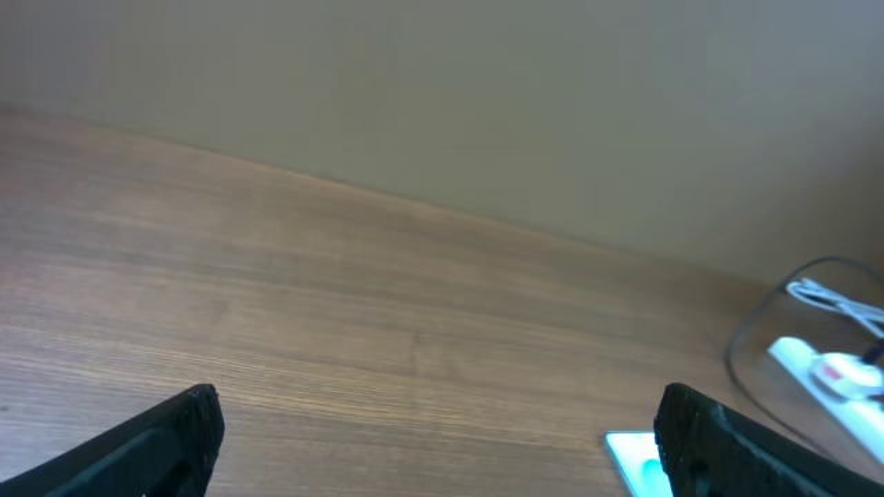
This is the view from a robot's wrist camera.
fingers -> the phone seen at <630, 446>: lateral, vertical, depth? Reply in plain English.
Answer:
Estimate: 6.2 in to the right, 9.4 in down and 7.5 in forward.
